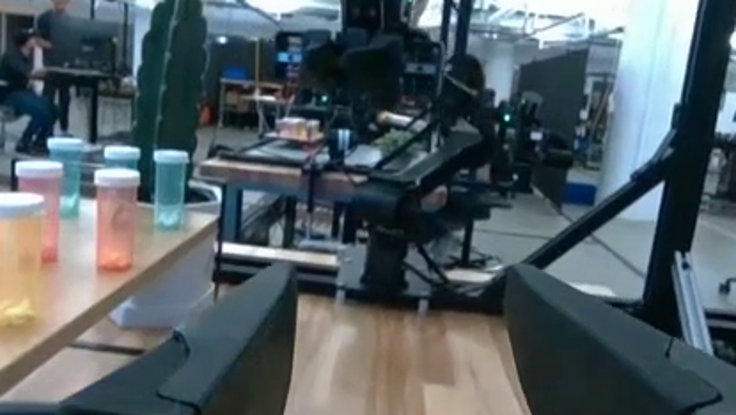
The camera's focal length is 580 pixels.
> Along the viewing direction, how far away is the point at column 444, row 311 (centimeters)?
74.7
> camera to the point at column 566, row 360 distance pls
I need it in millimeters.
84
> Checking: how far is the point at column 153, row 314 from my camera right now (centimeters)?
60.6
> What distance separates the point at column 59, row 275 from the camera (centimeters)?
33.7
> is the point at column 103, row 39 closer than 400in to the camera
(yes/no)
Yes
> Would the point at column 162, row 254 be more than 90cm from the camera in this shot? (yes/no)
No
